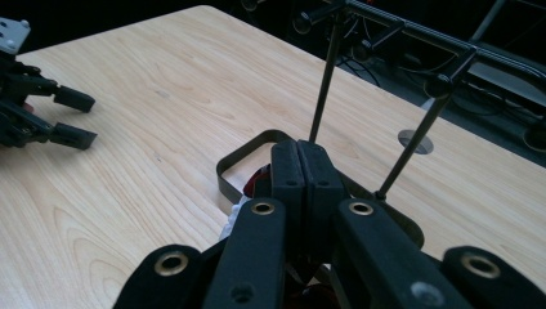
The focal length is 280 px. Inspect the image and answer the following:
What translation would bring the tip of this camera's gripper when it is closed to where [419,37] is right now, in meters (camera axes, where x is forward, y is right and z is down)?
(0.063, 0.084, -0.080)

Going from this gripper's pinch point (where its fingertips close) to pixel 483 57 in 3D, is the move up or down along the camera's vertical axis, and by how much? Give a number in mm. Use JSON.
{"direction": "up", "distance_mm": 61}

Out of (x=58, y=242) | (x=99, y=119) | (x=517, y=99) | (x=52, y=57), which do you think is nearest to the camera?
(x=58, y=242)

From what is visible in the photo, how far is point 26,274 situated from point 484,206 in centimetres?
46.3

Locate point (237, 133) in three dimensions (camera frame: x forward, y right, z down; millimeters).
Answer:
(369, -46, -27)

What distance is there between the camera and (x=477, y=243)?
289 millimetres

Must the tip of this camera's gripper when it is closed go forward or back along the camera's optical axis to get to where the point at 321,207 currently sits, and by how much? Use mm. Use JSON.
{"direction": "back", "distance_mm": 32}

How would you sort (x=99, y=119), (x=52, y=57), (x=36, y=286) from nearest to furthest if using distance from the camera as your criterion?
(x=36, y=286), (x=99, y=119), (x=52, y=57)

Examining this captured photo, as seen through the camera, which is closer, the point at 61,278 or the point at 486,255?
the point at 486,255

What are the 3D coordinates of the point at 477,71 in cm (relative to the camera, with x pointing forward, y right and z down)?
(135.2, 99.6, -40.3)

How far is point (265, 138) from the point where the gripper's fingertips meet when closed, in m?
0.23

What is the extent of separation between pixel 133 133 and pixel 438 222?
0.37 m

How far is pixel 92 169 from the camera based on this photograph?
0.31 metres

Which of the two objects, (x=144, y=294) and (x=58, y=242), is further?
(x=58, y=242)

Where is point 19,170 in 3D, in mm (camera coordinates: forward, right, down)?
(301, -273, 18)

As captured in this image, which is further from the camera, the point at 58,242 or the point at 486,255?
the point at 58,242

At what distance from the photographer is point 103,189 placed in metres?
0.29

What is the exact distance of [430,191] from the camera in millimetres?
331

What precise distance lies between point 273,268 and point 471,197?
0.37 meters

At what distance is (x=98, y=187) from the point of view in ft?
0.97

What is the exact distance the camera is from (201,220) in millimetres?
279

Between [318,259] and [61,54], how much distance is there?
0.56 meters

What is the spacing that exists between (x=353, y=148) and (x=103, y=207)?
296 millimetres

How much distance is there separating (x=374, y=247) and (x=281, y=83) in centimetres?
42.1

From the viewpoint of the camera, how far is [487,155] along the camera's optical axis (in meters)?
0.38

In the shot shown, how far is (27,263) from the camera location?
238 millimetres

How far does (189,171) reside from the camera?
1.045 feet
